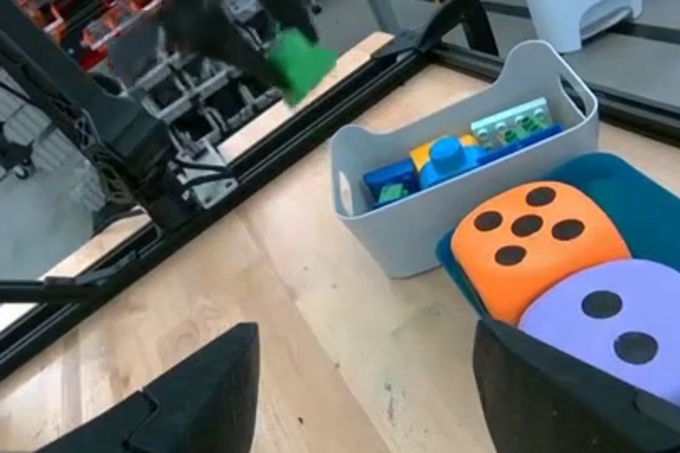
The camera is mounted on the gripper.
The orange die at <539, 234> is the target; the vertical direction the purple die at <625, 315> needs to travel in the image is up.
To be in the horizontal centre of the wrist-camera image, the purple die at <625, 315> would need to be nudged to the left.
